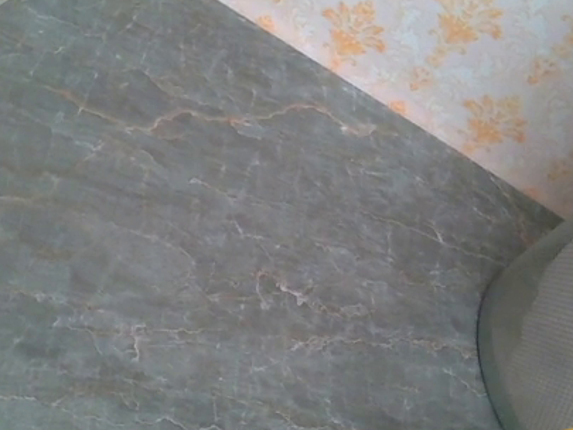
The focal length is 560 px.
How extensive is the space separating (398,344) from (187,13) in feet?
1.042

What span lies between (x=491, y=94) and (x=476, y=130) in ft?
0.123

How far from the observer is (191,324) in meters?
0.330

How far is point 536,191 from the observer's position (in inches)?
19.80

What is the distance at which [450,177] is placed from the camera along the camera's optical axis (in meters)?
0.480

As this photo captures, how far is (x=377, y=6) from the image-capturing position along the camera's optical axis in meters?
0.458

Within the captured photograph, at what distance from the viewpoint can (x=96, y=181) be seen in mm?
359

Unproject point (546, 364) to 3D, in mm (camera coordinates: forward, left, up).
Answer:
(332, -156, -90)

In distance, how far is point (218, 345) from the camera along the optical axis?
1.077 feet

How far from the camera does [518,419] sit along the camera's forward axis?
35.3 cm

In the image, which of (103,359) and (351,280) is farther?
(351,280)

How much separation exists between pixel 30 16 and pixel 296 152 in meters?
0.222

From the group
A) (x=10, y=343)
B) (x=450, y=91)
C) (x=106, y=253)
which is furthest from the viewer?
(x=450, y=91)

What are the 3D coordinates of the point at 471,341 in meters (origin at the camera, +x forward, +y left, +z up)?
(0.395, -0.132, -0.090)

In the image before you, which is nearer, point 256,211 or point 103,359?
point 103,359

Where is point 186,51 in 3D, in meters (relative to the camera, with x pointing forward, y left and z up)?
(0.450, 0.080, 0.130)

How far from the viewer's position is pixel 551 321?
33.7 centimetres

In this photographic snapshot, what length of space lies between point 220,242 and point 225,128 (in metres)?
0.099

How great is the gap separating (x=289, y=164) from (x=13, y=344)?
8.95 inches

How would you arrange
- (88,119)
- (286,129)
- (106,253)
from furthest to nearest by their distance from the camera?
(286,129) → (88,119) → (106,253)

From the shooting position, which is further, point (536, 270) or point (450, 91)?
point (450, 91)

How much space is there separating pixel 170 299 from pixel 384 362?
0.475 feet

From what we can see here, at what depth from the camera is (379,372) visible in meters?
0.356
